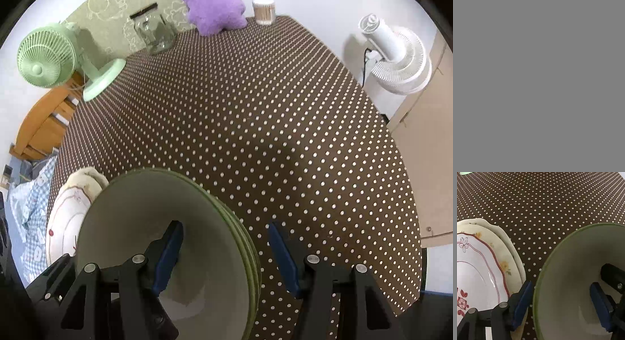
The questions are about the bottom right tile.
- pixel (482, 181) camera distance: 23.9 cm
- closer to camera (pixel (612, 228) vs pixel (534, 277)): Pixel (612, 228)
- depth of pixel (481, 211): 19.8 cm
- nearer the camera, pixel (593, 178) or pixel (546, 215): Pixel (546, 215)
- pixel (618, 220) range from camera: 20.0 cm
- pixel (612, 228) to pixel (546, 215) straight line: 13.4 cm
